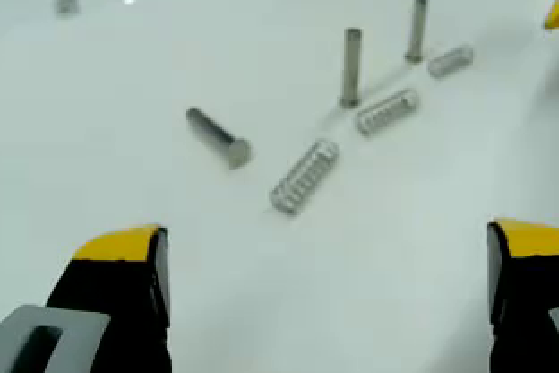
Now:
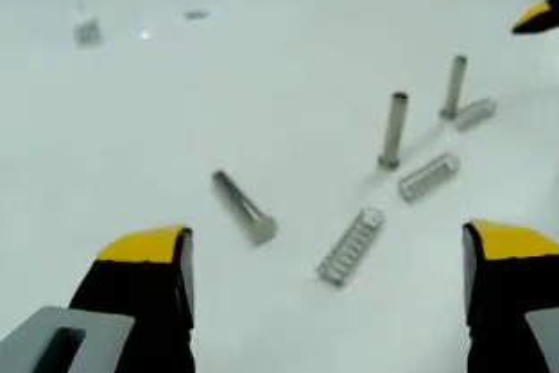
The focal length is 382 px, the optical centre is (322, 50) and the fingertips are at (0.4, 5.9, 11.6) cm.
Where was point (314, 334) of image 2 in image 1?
[268, 261]
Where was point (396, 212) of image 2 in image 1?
[354, 145]
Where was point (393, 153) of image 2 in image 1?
[353, 92]
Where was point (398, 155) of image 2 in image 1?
[358, 94]
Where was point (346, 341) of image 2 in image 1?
[300, 268]
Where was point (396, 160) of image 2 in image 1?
[356, 99]
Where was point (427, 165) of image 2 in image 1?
[385, 101]
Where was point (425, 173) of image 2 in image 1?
[382, 107]
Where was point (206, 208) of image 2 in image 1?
[184, 145]
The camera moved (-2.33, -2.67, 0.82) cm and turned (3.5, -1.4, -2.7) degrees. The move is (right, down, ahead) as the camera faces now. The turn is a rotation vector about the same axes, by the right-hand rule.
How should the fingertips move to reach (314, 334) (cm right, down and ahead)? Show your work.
Match in image 1: (268, 261)
Lens distortion: too large to triangulate
Depth by eye ≈ 14.6 cm
Right of the camera ≈ -0.4 cm
Down from the camera ≈ 13.6 cm
From the fingertips = (right, down, depth) - fingertips = (-0.4, 13.6, 14.6) - (0.4, 5.9, 11.6) = (-0.8, 7.7, 3.0) cm
Would closing now pinch that exact spot? no
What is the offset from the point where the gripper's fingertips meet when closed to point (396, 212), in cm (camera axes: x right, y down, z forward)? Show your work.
Match in image 1: (354, 145)
Lens distortion: too large to triangulate
Depth by eye ≈ 22.5 cm
Right of the camera ≈ 4.7 cm
Down from the camera ≈ 10.3 cm
From the fingertips = (right, down, depth) - fingertips = (4.7, 10.3, 22.5) - (0.4, 5.9, 11.6) = (4.3, 4.4, 10.9) cm
Would closing now pinch that exact spot? no
